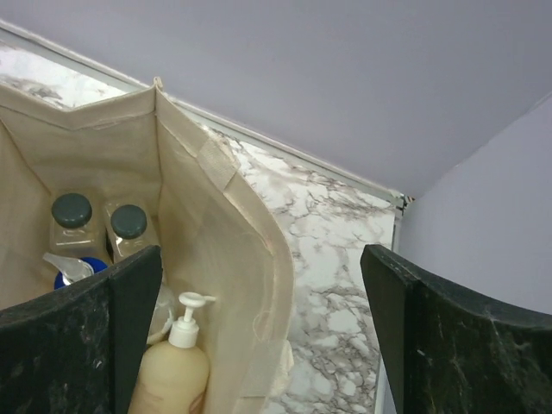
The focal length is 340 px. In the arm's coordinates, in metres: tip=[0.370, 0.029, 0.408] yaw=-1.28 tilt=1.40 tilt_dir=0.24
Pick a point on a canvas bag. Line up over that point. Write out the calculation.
Canvas bag: pixel (129, 144)
Where the gripper would land: (201, 346)
Offset right in the picture ≈ -0.097 m
Offset up in the picture ≈ 0.162 m
Picture right, in the arm's axes = (cos(yaw), sin(yaw)) = (cos(-1.28), sin(-1.28)) = (0.287, -0.958)
Picture up, in the arm's axes = (-sin(yaw), cos(yaw)) = (0.958, 0.287)
Move = offset right × picture right + offset up × picture up = -0.097 × (0.287, -0.958) + 0.162 × (0.958, 0.287) = (0.127, 0.139) m
Goal = tip + move = (0.370, 0.029) + (0.127, 0.139) = (0.497, 0.168) m
Distance to move = √(0.127² + 0.139²) = 0.188 m
Lined up to begin with (within 0.02 m)? 0.188 ≥ 0.02, so no
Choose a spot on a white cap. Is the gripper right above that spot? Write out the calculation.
White cap: pixel (183, 336)
Where the gripper would land: (201, 346)
Offset right in the picture ≈ -0.022 m
Offset up in the picture ≈ 0.006 m
Picture right, in the arm's axes = (cos(yaw), sin(yaw)) = (cos(-1.28), sin(-1.28)) = (0.287, -0.958)
Picture up, in the arm's axes = (-sin(yaw), cos(yaw)) = (0.958, 0.287)
Move = offset right × picture right + offset up × picture up = -0.022 × (0.287, -0.958) + 0.006 × (0.958, 0.287) = (-0.001, 0.023) m
Goal = tip + move = (0.370, 0.029) + (-0.001, 0.023) = (0.369, 0.052) m
Distance to move = √((-0.001)² + 0.023²) = 0.023 m
Lined up (within 0.02 m)? 0.023 ≥ 0.02, so no
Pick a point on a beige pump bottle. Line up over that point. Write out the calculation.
Beige pump bottle: pixel (173, 374)
Where the gripper would land: (201, 346)
Offset right in the picture ≈ -0.027 m
Offset up in the picture ≈ -0.032 m
Picture right, in the arm's axes = (cos(yaw), sin(yaw)) = (cos(-1.28), sin(-1.28)) = (0.287, -0.958)
Picture up, in the arm's axes = (-sin(yaw), cos(yaw)) = (0.958, 0.287)
Move = offset right × picture right + offset up × picture up = -0.027 × (0.287, -0.958) + (-0.032) × (0.958, 0.287) = (-0.038, 0.017) m
Goal = tip + move = (0.370, 0.029) + (-0.038, 0.017) = (0.332, 0.046) m
Distance to move = √((-0.038)² + 0.017²) = 0.042 m
Lined up to begin with (within 0.02 m)? 0.042 ≥ 0.02, so no
